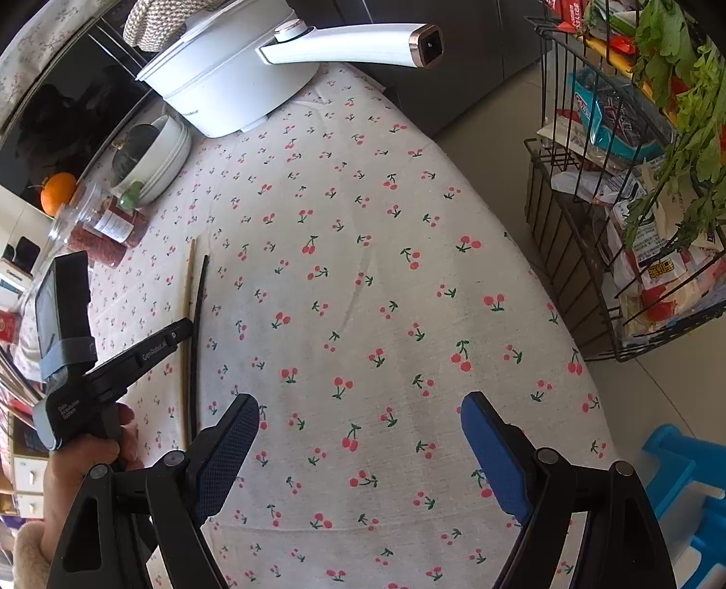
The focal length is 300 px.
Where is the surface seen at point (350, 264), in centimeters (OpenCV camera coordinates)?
(-0.9, -2.3, 22.4)

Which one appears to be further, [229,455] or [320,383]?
[320,383]

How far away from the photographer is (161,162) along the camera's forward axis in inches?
13.36

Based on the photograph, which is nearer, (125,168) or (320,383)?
(320,383)

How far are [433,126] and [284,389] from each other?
2.045ft

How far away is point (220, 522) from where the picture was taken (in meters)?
0.178

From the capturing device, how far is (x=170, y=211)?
35.4cm

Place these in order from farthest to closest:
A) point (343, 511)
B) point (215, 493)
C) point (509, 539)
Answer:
point (343, 511), point (509, 539), point (215, 493)

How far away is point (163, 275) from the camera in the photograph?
1.017ft

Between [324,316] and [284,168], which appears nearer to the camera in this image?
[324,316]

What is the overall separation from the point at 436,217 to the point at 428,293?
61mm

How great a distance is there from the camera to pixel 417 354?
182 millimetres

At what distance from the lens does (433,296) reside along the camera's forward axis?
19.2 centimetres

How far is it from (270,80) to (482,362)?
0.389 metres

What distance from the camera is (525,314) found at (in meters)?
0.167

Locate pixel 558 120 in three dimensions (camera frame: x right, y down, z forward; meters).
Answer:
(0.233, -0.216, 0.255)

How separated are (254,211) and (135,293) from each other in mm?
219

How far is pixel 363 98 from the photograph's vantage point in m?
0.300

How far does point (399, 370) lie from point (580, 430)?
123mm

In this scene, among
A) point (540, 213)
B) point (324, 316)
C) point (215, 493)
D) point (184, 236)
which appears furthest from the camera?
point (540, 213)

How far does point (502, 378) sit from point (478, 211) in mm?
119

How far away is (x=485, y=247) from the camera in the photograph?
191mm

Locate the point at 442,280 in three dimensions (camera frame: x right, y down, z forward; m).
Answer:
(0.053, -0.010, 0.193)
